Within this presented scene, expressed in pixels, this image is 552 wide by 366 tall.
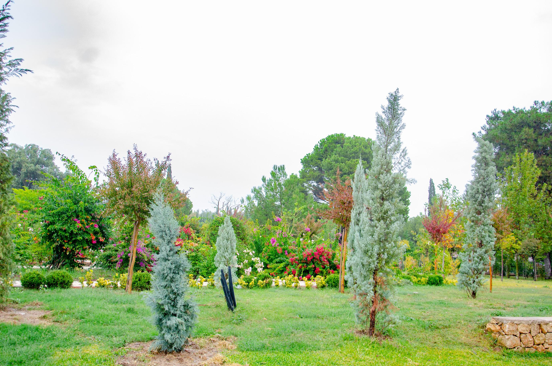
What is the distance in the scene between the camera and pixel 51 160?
42.0 meters

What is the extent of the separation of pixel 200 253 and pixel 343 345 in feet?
31.4

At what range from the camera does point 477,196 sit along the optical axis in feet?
34.4

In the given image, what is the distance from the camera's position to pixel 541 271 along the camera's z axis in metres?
23.9

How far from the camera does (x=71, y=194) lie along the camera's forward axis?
1163 cm

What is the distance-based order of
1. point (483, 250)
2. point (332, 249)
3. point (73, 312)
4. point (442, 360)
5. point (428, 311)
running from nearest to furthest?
point (442, 360)
point (73, 312)
point (428, 311)
point (483, 250)
point (332, 249)

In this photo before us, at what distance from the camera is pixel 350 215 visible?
32.7 feet

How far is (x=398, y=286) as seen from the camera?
12.7m

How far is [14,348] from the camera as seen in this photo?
4.19m

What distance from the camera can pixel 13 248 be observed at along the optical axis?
6.26 m

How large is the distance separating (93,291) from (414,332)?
7.77 meters

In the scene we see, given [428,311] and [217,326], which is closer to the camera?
[217,326]

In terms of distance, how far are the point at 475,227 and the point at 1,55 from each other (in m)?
12.9

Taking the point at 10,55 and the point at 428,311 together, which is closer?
the point at 10,55

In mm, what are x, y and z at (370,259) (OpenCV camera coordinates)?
(1629, 1319, 5626)

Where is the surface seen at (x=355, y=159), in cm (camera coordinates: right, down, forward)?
(636, -183, 2634)

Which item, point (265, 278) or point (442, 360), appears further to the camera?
point (265, 278)

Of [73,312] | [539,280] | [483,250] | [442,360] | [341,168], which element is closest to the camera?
[442,360]

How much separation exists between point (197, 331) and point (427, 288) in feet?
34.9

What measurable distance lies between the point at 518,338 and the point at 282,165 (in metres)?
21.4

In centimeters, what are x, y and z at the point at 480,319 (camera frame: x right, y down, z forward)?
(428, 286, 688)

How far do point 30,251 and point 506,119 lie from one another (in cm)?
3453

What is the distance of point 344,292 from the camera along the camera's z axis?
1093cm
